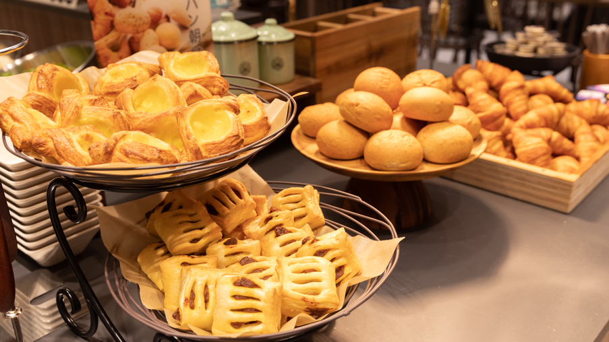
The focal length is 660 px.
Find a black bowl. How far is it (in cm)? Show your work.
Position in the image: (533, 61)
Edge pixels: (488, 58), (576, 56)
Apparent size = sqrt((576 - 488)**2 + (58 - 56)**2) = 88 px
Real size ~ 20.7 cm
Depth = focal length * real size / apparent size = 660 * 20.7 / 88 = 155.2 cm
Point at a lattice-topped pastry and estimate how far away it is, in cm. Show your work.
Position in the image: (247, 305)
Edge pixels: (216, 307), (280, 304)
Apparent size = sqrt((280 - 216)**2 + (307 - 304)**2) = 64 px
Real size ~ 6.1 cm
Depth = focal length * real size / apparent size = 660 * 6.1 / 64 = 62.9 cm
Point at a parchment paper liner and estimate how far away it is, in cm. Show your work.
Position in the image: (136, 238)
Edge pixels: (101, 235), (390, 260)
Apparent size = sqrt((390 - 101)**2 + (260 - 235)**2) = 290 px
Real size ~ 32.3 cm
Depth = focal length * real size / apparent size = 660 * 32.3 / 290 = 73.5 cm
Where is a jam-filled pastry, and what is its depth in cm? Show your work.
Position in the image: (133, 149)
Edge pixels: (89, 147), (179, 151)
Apparent size = sqrt((179 - 89)**2 + (151 - 147)**2) = 90 px
Real size ~ 8.5 cm
Depth = focal length * real size / apparent size = 660 * 8.5 / 90 = 62.3 cm
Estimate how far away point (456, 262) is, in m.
0.912
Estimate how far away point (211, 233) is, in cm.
71.6
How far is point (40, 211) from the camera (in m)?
0.835
